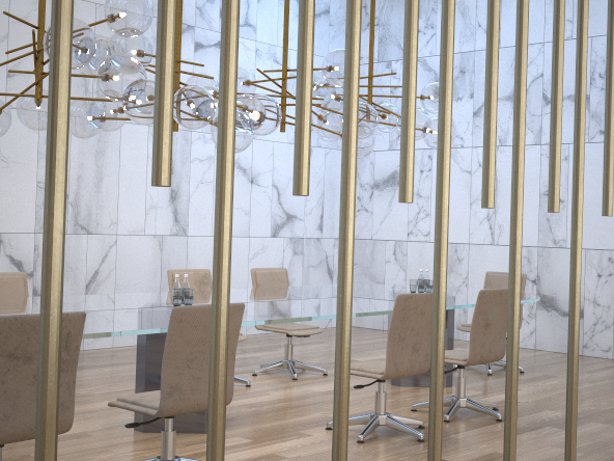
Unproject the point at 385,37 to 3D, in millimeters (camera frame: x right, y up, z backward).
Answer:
(1101, 2703, -12836)

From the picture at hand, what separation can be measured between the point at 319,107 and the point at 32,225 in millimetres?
3878

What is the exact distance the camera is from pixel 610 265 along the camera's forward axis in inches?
413

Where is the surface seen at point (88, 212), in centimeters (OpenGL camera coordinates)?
(-235, 20, -1002)

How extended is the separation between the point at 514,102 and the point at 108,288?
896 centimetres

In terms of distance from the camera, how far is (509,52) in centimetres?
1145

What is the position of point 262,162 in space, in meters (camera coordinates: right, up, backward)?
(-0.57, 0.88, -11.88)

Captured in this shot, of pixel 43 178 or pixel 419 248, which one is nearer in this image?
pixel 43 178

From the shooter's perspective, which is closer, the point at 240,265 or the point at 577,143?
the point at 577,143

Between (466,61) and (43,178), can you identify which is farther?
(466,61)

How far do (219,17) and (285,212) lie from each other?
2.67m

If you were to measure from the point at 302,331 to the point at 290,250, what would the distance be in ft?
12.2

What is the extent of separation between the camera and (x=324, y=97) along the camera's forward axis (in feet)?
24.0

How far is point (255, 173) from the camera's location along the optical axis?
11796mm

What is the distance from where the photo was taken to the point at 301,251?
1245cm

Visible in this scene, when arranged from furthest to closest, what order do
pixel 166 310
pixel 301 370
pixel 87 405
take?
pixel 301 370 > pixel 87 405 > pixel 166 310

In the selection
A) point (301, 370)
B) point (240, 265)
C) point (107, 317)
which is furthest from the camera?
point (240, 265)

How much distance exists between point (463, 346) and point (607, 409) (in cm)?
385

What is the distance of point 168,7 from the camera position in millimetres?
1090

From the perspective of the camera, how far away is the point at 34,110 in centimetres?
609

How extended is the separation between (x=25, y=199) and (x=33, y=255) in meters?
0.58

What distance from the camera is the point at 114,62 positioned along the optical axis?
5.23m

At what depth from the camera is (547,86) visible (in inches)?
436
